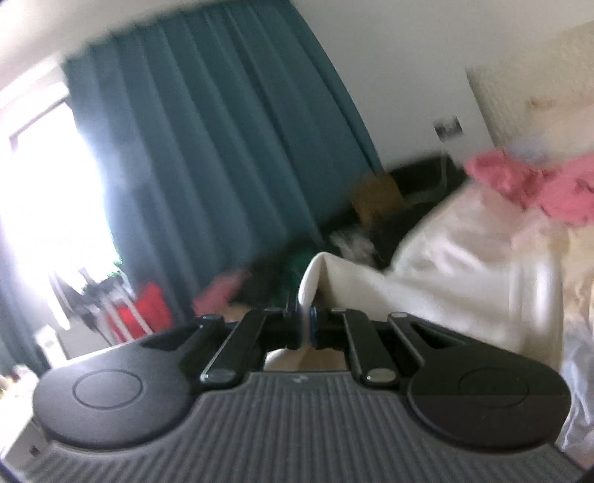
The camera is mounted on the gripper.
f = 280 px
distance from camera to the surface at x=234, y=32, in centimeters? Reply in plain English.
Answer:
The surface at x=234, y=32 has a depth from the camera of 154.2 cm.
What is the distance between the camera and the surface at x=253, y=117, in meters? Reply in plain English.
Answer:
The surface at x=253, y=117 sits 1.570 m from the camera.
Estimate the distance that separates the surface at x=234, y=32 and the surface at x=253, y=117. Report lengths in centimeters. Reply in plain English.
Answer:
The real-world distance between the surface at x=234, y=32 and the surface at x=253, y=117 is approximately 74.4 cm.
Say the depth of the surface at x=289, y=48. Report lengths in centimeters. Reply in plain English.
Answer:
The surface at x=289, y=48 is at a depth of 167.0 cm.
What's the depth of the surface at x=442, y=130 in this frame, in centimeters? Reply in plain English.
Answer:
In camera coordinates, the surface at x=442, y=130 has a depth of 132.3 cm.
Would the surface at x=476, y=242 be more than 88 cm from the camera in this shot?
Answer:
no
